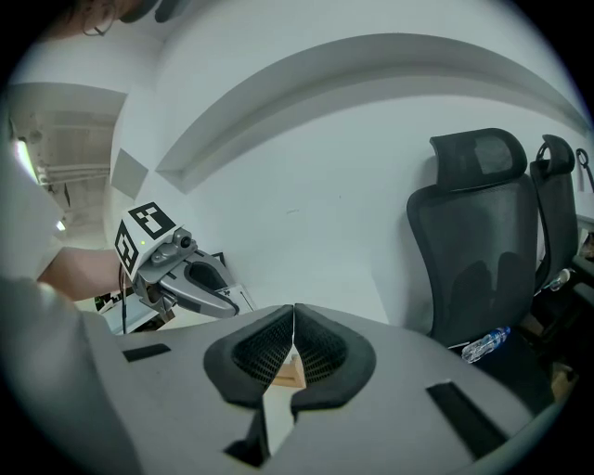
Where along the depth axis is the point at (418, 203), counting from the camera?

Maybe 30.7 cm.

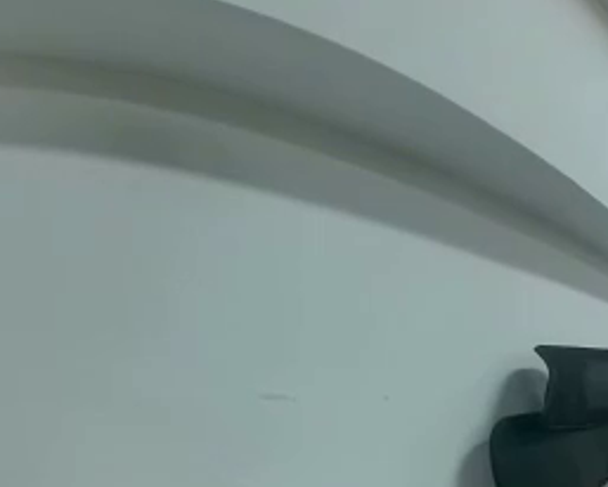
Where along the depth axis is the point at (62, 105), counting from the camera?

Maybe 45.6 cm.

